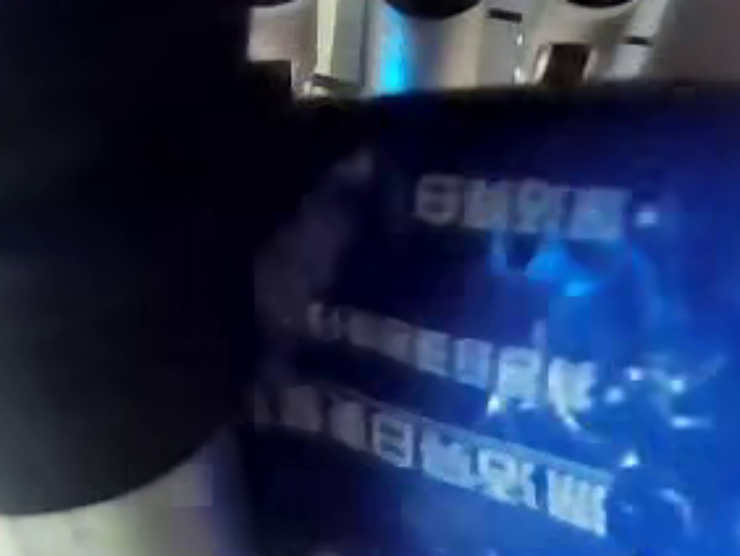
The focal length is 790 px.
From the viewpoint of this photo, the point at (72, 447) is 6.2 centimetres away.
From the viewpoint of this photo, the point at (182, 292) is 6.2 centimetres away.
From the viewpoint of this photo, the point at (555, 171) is 7.3 centimetres away.
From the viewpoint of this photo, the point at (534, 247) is 7.2 centimetres away.
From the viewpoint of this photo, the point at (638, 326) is 6.8 centimetres away.
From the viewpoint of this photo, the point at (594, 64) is 14.7 centimetres away.
